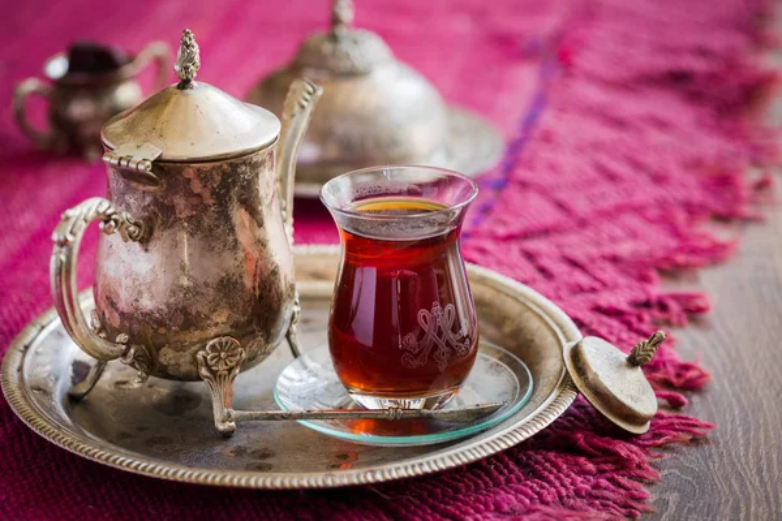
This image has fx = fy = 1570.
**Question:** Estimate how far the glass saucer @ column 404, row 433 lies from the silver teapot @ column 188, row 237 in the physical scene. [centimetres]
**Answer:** My estimate is 11.0 cm.

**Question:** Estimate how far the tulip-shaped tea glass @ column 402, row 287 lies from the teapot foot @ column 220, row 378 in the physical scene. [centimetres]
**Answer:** My estimate is 7.8 cm.

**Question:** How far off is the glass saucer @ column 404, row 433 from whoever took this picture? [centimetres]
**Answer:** Close to 59.1 cm.

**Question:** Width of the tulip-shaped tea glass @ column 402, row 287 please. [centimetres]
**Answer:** I'd say 5.0 cm.

